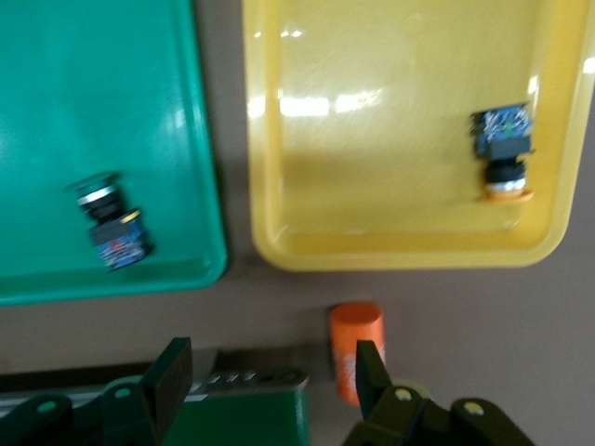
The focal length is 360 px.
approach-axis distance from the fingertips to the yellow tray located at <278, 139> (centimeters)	15
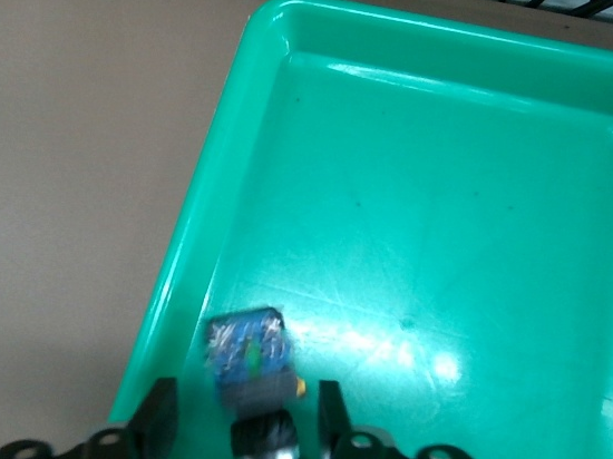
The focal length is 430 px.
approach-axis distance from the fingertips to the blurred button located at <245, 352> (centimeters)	2
